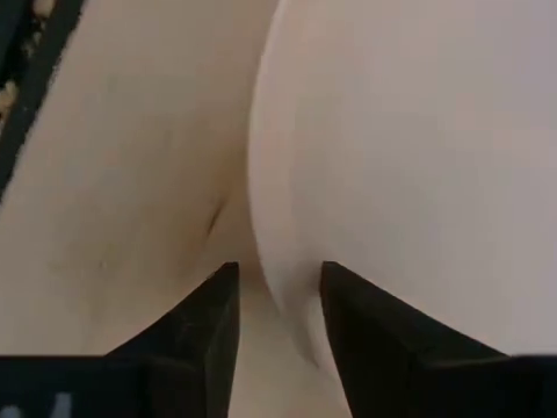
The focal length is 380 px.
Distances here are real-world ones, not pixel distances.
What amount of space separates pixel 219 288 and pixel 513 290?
0.087m

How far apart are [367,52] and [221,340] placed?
0.258 ft

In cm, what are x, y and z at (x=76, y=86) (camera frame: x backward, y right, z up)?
(-8.8, -4.9, 3.0)

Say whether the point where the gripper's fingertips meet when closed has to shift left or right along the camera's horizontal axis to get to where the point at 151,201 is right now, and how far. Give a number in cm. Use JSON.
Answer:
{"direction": "left", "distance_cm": 3.5}

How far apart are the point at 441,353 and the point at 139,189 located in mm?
73

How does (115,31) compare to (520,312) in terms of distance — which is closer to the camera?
(115,31)

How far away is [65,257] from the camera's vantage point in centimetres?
9.5

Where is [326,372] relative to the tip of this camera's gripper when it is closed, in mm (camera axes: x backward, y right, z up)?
(0, 11, -28)

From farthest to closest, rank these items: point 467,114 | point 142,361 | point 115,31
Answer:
point 467,114 → point 115,31 → point 142,361

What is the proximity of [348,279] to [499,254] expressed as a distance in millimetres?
52

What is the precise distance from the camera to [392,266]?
0.362 ft

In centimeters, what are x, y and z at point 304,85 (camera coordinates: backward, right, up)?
(-10.0, 0.7, 3.2)

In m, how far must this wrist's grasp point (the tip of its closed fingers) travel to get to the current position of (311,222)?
0.017

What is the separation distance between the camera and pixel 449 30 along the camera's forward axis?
99 millimetres

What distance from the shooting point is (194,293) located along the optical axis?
0.083 m

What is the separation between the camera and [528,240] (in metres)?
0.115

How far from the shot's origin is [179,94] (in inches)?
3.59

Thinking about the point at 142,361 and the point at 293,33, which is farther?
the point at 293,33

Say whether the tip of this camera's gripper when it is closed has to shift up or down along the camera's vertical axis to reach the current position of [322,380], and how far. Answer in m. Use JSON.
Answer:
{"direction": "down", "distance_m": 0.030}

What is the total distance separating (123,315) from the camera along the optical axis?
97 mm

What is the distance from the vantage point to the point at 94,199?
91 millimetres

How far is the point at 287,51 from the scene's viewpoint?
0.096 m

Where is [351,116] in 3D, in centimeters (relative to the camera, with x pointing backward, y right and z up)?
(-10.4, 1.9, 2.5)

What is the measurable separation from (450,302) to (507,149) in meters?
0.047

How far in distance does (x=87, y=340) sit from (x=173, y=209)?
0.143ft

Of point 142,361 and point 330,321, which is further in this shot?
point 330,321

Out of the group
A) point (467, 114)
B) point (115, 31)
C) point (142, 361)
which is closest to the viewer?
point (142, 361)
